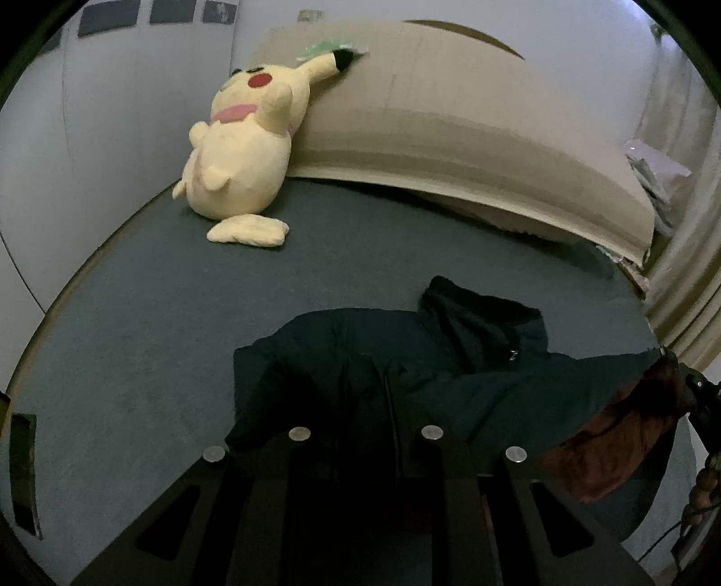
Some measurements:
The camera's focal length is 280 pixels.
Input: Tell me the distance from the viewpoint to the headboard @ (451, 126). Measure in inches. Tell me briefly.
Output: 15.5 inches or so.
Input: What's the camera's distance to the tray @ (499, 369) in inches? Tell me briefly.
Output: No tray in view, so I can't say.
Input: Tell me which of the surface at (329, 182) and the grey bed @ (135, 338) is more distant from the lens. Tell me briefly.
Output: I'd go with the surface at (329, 182).
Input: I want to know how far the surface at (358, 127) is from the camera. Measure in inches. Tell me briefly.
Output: It's roughly 16.6 inches from the lens.
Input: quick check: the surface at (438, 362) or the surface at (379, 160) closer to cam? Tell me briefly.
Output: Should be the surface at (438, 362).
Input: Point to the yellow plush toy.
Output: (244, 149)
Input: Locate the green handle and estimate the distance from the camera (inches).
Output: This image doesn't seem to have a green handle in it.
